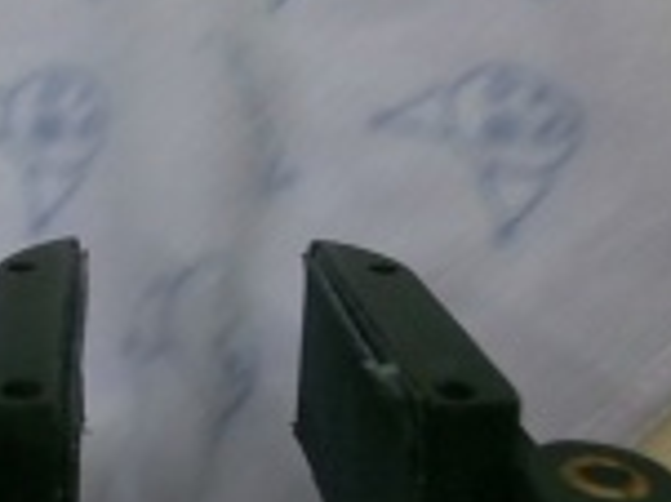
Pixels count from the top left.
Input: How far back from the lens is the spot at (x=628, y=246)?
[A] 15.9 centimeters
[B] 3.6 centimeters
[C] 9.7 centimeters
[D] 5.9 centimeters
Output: [A]
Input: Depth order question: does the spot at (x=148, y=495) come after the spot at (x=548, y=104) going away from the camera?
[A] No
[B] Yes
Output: [A]
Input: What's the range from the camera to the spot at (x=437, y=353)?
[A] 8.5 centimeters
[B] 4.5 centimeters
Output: [A]
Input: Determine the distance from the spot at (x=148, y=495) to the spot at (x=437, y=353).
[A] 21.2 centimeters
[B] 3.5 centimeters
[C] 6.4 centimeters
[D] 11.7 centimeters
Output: [C]
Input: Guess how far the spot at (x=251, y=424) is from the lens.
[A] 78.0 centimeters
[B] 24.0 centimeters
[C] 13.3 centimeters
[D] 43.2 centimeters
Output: [C]
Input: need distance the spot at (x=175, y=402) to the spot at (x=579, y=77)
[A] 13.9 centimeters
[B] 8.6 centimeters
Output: [B]
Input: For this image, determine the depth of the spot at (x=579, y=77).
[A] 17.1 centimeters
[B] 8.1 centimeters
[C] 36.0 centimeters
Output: [A]
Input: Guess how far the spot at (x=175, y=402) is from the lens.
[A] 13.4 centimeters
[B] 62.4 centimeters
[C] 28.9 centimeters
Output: [A]
